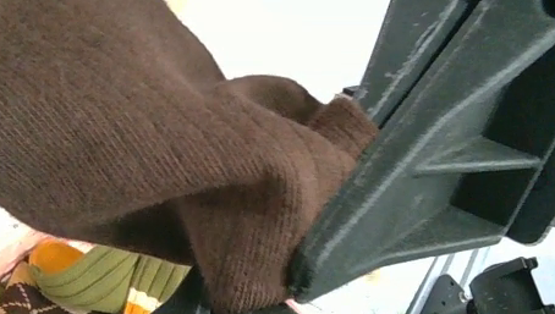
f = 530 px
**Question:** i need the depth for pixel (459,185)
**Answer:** Roughly 5.7 inches

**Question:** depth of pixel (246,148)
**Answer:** Roughly 3.7 inches

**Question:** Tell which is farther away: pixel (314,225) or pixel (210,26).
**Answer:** Pixel (210,26)

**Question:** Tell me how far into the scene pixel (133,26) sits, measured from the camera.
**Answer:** Roughly 4.2 inches

